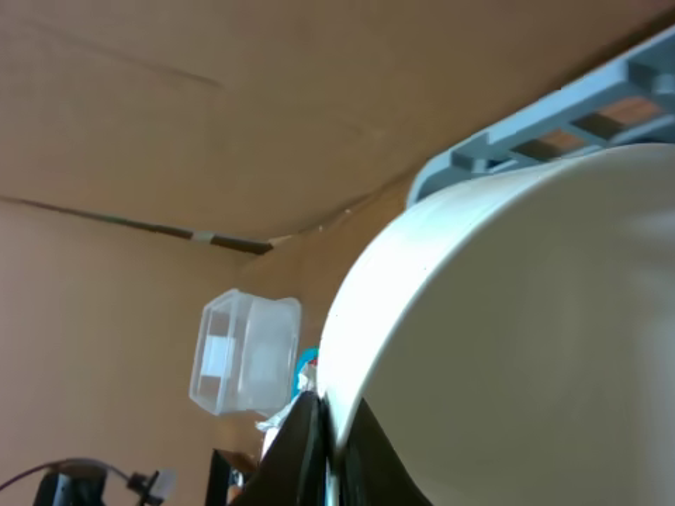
How far apart are point (49,399) and point (549,41) in real space, point to point? [millimetres] Roughly is fine.
1186 millimetres
In this picture, how far from the camera is point (400,200)? [millimetres] Roughly is fine.
459 millimetres
please estimate depth for point (49,399)
[millimetres] Roughly is fine.
1028 millimetres
What's the range from the camera to point (243,315)? [millimetres] Roughly is fine.
714 millimetres
Okay, point (3,425) versus point (549,41): which one's closer to the camera?
point (549,41)
What's the spatial distance between point (352,439) and point (243,315)? [millimetres] Roughly is fine.
662 millimetres
What is the depth value of point (352,439)? [millimetres] Roughly is fine.
72 millimetres
